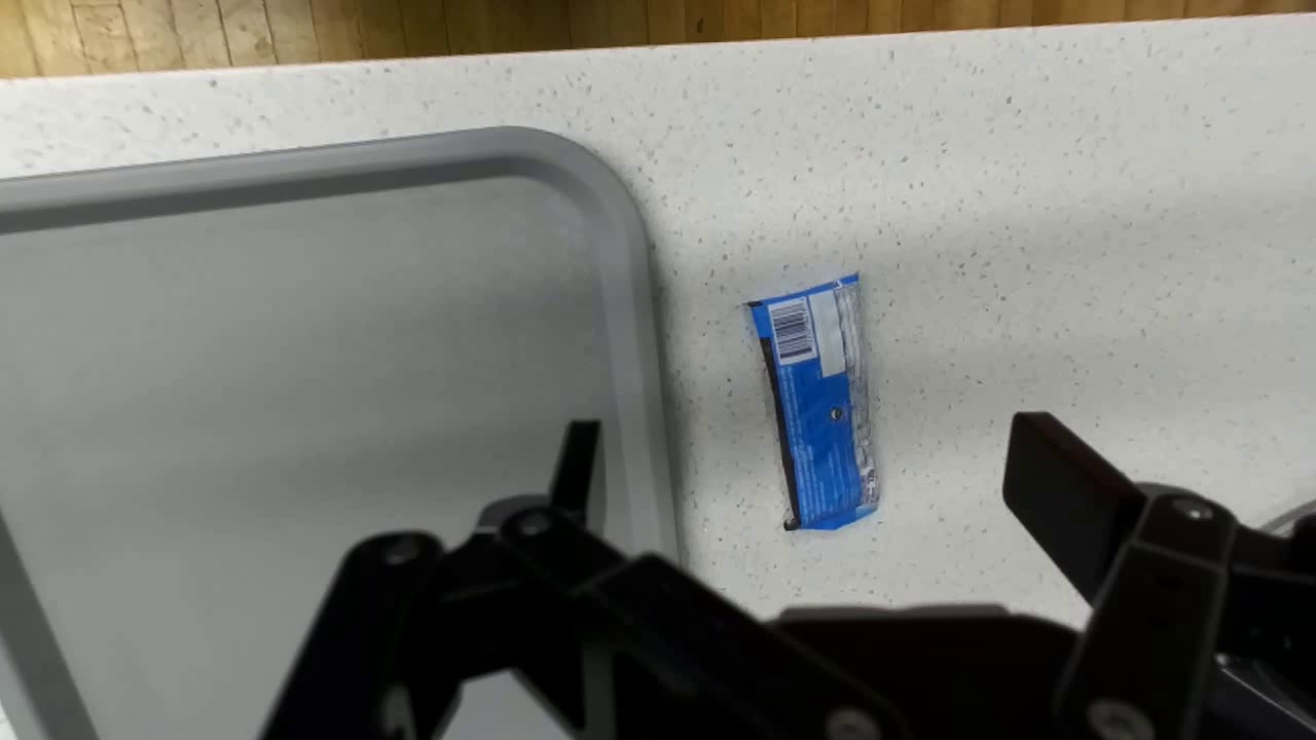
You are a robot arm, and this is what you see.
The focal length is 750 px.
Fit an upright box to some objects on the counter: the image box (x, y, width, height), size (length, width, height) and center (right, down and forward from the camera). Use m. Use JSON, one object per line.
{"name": "blue snack bar package", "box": [748, 274, 130, 256], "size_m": [0.127, 0.052, 0.019], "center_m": [0.081, 0.020, 0.376]}

